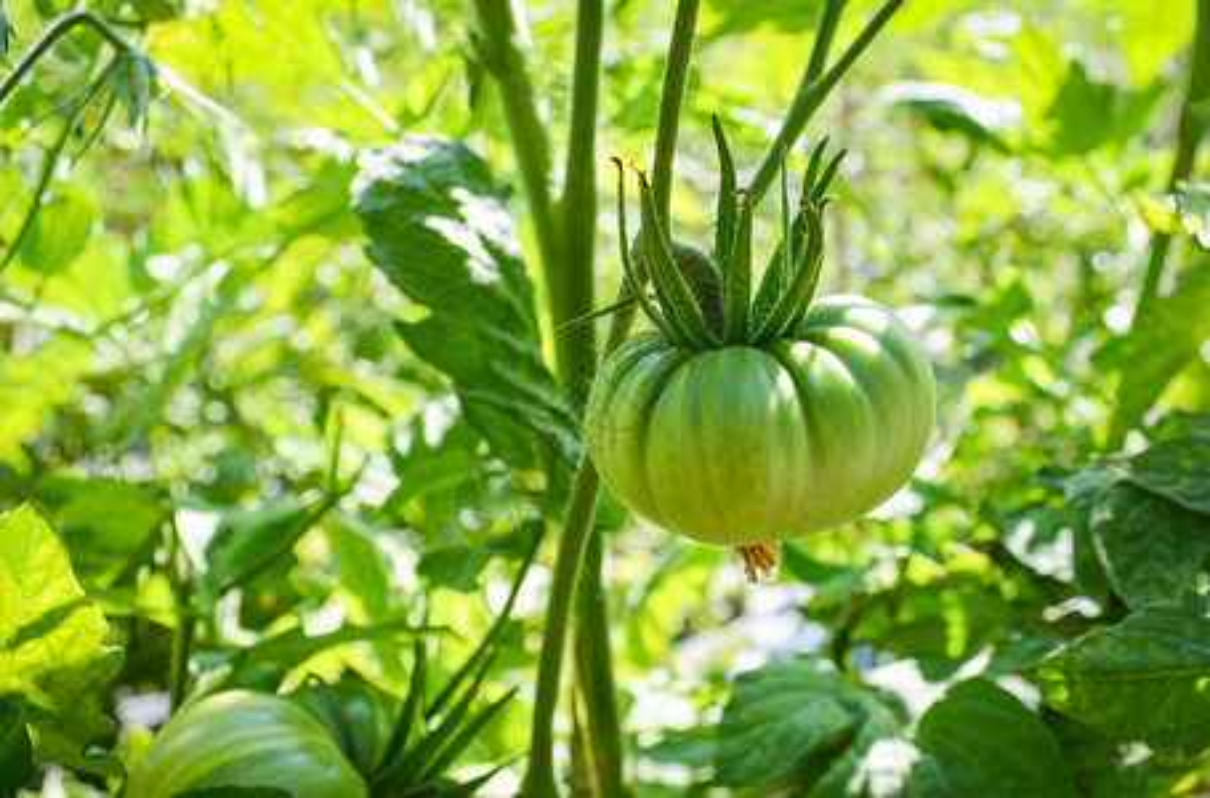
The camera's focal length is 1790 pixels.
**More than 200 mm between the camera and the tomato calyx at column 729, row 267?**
yep

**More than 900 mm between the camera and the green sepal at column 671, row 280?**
nope

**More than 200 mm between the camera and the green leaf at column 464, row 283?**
yep

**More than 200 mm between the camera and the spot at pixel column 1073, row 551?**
yep

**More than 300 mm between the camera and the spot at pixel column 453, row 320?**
yep

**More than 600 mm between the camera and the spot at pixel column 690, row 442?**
nope

